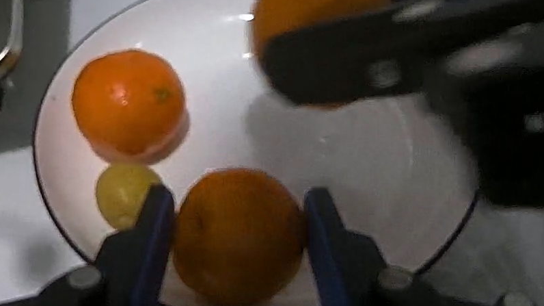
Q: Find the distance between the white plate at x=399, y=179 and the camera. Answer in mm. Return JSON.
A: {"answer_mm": 152}
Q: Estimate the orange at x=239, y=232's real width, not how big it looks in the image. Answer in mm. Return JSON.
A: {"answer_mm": 36}
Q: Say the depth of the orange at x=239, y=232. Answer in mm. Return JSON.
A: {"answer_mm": 101}
